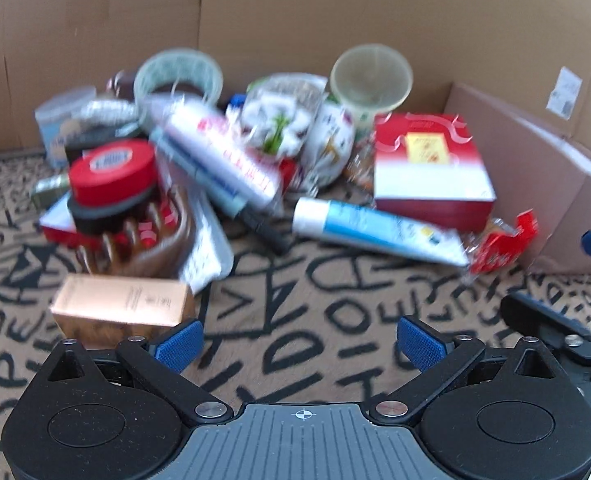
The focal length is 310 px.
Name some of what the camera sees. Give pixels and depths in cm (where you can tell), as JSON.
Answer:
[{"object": "red tape roll", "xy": [114, 172], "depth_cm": 18.8}, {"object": "red-and-white box", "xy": [433, 164], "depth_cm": 24.6}, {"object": "copper-coloured box", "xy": [122, 302], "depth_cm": 14.1}, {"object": "clear cup", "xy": [371, 76]}, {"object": "blue-and-white tube", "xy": [375, 230], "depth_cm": 22.3}, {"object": "torn red wrapper", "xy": [503, 240], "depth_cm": 20.4}]

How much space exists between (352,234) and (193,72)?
25.0 centimetres

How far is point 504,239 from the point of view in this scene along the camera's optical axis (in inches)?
8.02

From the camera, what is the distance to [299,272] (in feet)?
0.690

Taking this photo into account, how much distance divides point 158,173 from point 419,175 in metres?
0.212

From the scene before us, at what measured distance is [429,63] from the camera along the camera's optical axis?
343 mm

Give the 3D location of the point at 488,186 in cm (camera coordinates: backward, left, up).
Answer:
(-21.8, -16.1, 4.6)

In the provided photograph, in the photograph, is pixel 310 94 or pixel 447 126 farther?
pixel 447 126

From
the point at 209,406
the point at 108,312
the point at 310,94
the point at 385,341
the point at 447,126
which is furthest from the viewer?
the point at 447,126

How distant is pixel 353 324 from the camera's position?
181 mm

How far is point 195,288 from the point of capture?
17.4 cm

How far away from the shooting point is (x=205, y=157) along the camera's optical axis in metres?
0.203

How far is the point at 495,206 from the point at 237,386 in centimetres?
31.1

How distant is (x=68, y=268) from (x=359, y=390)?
0.712 feet

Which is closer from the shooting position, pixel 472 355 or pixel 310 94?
pixel 472 355

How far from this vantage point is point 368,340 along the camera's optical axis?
0.565 feet

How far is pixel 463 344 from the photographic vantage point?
86mm

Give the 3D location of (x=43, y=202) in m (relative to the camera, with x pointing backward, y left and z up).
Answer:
(-0.237, 0.260, 0.040)
